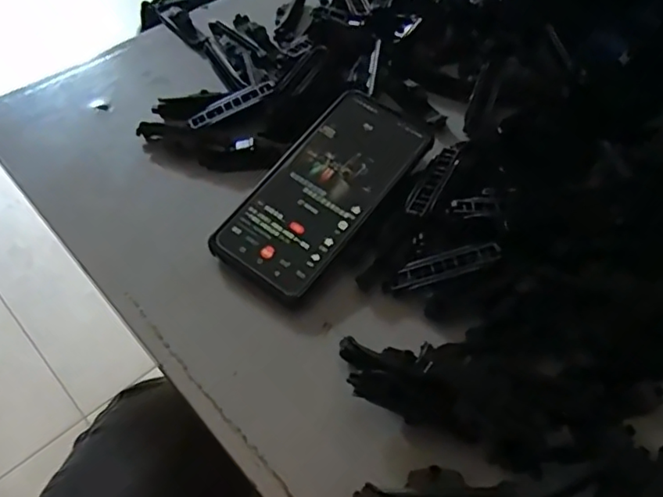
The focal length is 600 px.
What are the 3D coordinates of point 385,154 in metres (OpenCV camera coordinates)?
(0.039, -0.069, 0.437)

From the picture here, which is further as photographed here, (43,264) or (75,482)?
(43,264)

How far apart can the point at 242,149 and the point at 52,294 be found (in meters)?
0.739

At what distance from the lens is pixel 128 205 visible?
449 mm

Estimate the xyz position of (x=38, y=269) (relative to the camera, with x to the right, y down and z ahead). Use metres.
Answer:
(-0.520, 0.038, 1.068)

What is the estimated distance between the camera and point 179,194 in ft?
1.488

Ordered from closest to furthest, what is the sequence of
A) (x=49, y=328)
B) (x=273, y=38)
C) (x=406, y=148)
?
(x=406, y=148), (x=273, y=38), (x=49, y=328)

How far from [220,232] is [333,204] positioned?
8.0 centimetres

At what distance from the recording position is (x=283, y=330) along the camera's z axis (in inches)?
15.06

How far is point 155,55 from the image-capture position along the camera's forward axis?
55.6 cm

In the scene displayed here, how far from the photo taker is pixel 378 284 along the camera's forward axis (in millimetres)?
403

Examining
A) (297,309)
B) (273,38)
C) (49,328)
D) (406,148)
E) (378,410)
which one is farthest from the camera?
(49,328)

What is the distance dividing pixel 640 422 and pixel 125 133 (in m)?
0.421

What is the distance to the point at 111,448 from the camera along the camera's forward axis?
46.7 cm

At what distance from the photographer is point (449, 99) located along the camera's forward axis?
0.510 metres

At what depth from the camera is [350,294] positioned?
40.0cm

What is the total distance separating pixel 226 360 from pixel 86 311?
77.2 centimetres

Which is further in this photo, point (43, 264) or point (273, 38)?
point (43, 264)

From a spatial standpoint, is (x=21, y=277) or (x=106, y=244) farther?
(x=21, y=277)

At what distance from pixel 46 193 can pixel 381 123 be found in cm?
26.0

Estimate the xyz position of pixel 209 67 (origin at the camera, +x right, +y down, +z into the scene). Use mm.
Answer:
(-111, -165, 546)

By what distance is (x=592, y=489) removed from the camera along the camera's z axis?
0.325 m

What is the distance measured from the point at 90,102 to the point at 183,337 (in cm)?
24.9
